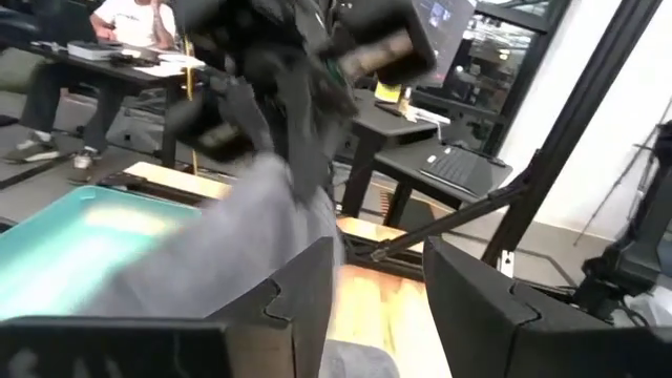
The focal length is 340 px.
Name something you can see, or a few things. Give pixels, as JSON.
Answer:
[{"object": "grey hat", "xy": [237, 247]}]

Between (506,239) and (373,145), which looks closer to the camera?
(506,239)

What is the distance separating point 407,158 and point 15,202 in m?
2.11

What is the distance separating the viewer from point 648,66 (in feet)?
9.41

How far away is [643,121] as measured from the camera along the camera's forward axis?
9.916 feet

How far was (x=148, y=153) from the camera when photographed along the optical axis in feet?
8.85

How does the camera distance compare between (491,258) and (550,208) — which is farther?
(550,208)

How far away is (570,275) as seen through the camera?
2732mm

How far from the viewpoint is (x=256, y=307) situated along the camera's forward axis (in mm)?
63

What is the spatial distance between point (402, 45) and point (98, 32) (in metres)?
2.56

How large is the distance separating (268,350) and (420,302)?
59.7 centimetres

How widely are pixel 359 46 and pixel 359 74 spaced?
0.67 inches

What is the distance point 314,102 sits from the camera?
20.1 centimetres

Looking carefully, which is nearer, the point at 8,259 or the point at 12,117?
the point at 8,259

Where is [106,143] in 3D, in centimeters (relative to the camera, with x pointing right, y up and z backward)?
(-160.0, 34.1, -231.9)

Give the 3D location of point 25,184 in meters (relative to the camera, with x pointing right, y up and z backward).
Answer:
(-1.856, 0.051, -1.993)

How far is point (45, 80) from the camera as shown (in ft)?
7.34

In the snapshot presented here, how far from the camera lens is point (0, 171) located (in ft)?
6.66
